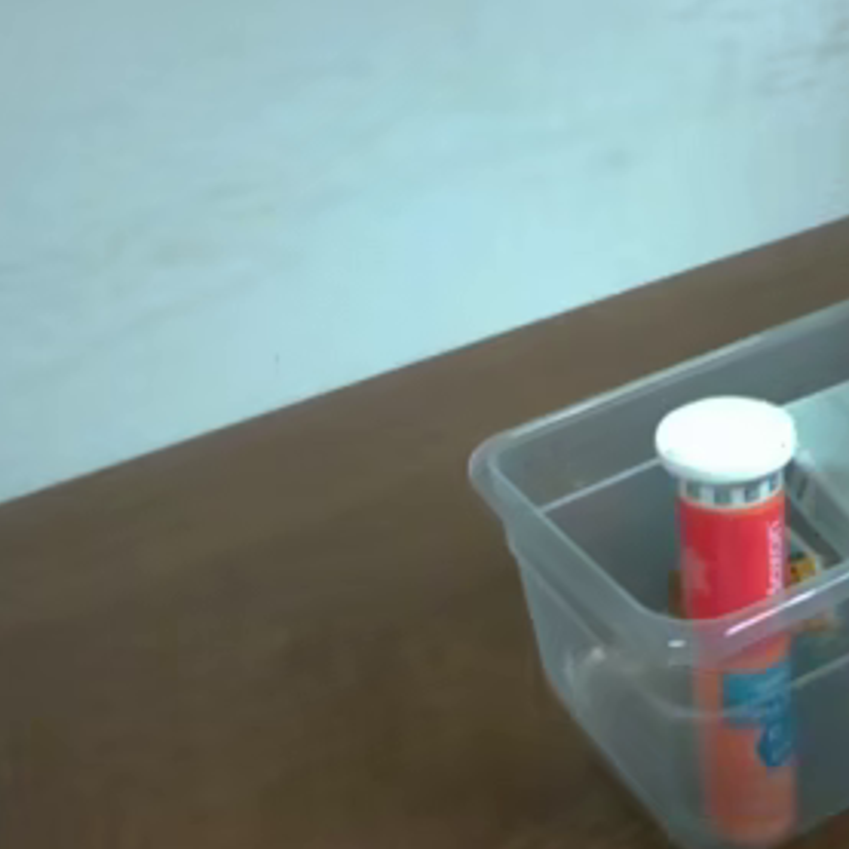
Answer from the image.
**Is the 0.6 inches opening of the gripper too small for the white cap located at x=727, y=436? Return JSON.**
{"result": true}

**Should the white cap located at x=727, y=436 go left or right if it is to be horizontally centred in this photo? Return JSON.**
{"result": "left"}

